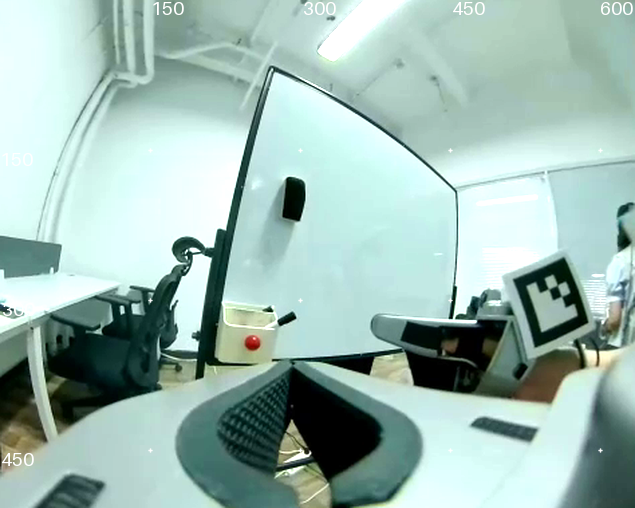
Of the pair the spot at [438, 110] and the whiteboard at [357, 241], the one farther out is the spot at [438, 110].
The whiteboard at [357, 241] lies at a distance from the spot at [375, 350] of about 0.40 m.
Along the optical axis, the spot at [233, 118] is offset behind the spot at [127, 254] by 0.62 m.
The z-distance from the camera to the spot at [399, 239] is 0.78 m.
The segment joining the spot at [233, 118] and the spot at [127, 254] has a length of 1.91 m.
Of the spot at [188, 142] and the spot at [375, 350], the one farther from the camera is the spot at [188, 142].
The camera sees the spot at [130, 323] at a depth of 1.04 m.
